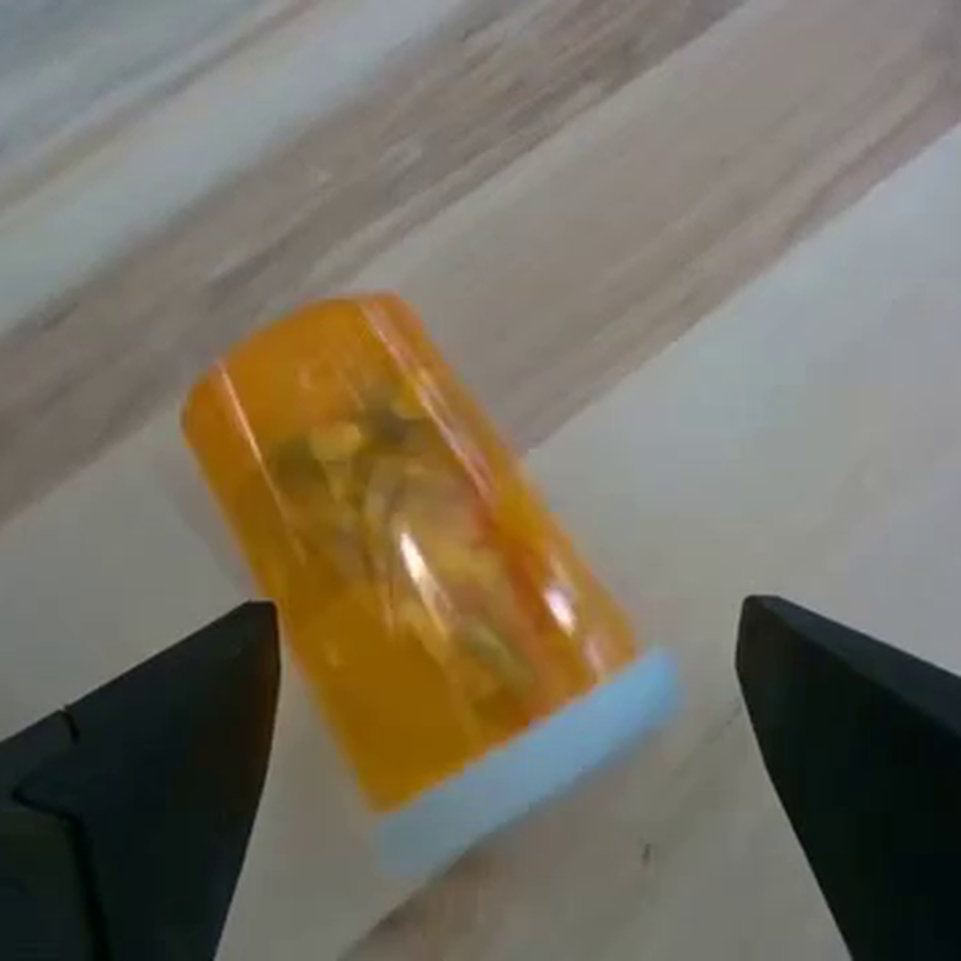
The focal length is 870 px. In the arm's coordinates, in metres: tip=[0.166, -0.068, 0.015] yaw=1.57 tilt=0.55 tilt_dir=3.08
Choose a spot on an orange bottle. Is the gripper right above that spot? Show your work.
Orange bottle: at (399, 577)
Spot straight below the gripper: (510, 639)
Error right in the image: about -0.014 m
Error up in the image: about 0.007 m
Image right, in the arm's axes = (cos(yaw), sin(yaw)) = (cos(1.57), sin(1.57)) = (0.001, 1.000)
Image up, in the arm's axes = (-sin(yaw), cos(yaw)) = (-1.000, 0.001)
Move = error right * image right + error up * image up = -0.014 * (0.001, 1.000) + 0.007 * (-1.000, 0.001) = (-0.007, -0.014) m
Goal = tip + move = (0.166, -0.068) + (-0.007, -0.014) = (0.159, -0.082) m
Distance to move = sqrt((-0.007)^2 + (-0.014)^2) = 0.016 m
Lined up (within 0.02 m)? 0.016 < 0.02, so yes
